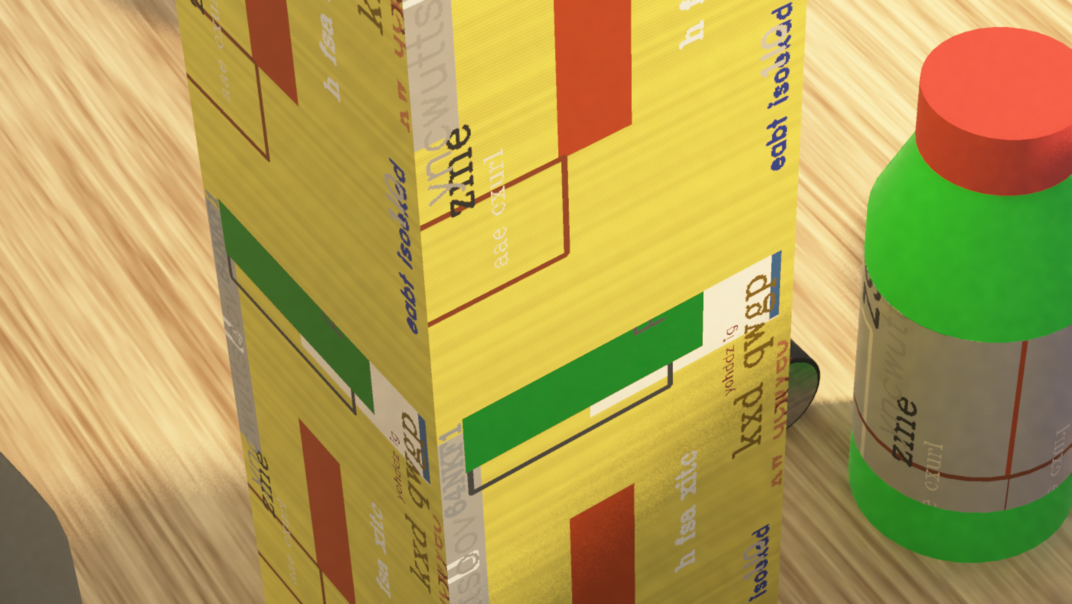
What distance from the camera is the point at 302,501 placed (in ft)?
1.595

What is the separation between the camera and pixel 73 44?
675mm

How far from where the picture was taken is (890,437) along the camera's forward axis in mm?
543

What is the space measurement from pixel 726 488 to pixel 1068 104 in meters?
0.091

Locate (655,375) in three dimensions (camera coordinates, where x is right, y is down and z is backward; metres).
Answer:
(0.018, 0.011, -0.442)

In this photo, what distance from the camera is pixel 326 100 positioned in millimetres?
397

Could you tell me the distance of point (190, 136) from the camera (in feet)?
2.137

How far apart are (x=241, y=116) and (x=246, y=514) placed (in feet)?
0.521

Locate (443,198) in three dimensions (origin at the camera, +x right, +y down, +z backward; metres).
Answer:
(-0.012, -0.014, -0.388)

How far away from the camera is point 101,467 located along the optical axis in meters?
0.581

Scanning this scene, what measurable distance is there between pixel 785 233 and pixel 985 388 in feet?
0.315

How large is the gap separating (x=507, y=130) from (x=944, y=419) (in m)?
0.169

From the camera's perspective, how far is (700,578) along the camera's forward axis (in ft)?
1.592

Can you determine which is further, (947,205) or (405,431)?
(947,205)

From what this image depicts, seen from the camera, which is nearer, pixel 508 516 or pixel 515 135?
pixel 515 135

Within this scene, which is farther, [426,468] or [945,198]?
[945,198]

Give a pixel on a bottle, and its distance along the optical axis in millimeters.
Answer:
(971,308), 509 millimeters

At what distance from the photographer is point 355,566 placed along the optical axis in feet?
1.566
